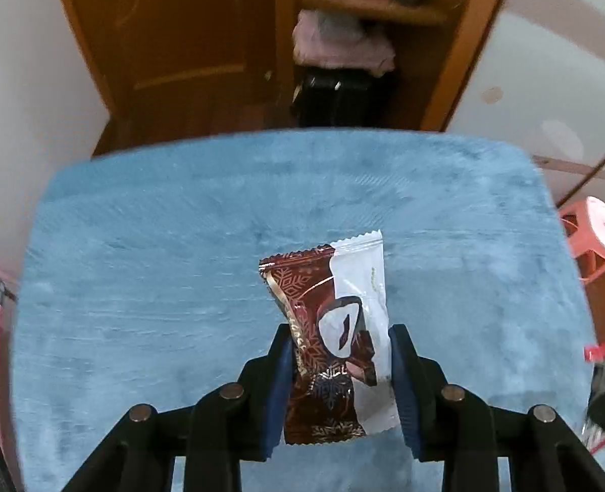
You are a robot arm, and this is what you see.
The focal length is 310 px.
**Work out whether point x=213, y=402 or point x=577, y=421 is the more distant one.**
Point x=577, y=421 is further.

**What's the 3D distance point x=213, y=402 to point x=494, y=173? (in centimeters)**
Somewhere around 37 centimetres.

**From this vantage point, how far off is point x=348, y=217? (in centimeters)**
It's 28 centimetres away.

